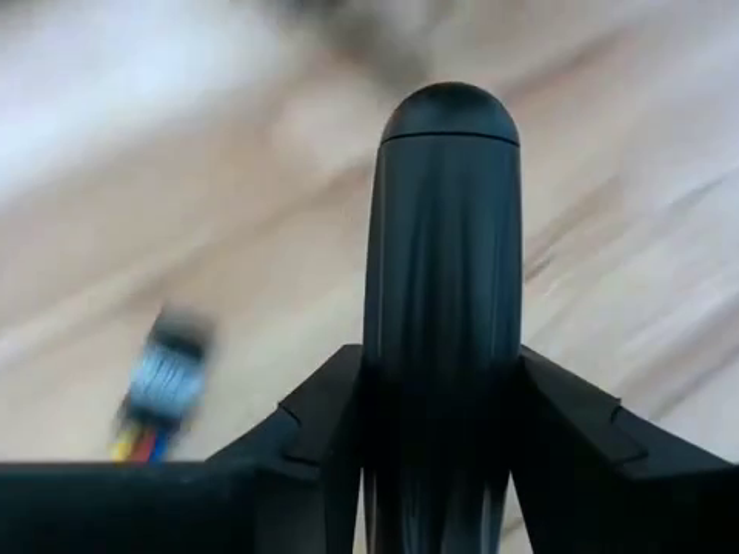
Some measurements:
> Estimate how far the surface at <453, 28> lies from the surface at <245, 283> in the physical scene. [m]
0.163
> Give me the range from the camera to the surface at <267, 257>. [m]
0.202
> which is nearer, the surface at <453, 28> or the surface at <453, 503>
surface at <453, 503>
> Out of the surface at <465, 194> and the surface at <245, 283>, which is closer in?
surface at <465, 194>
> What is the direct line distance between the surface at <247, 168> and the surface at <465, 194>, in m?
0.154
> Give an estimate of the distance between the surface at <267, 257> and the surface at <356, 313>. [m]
0.043
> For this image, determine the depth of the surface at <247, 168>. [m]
0.218
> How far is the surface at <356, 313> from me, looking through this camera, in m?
0.193
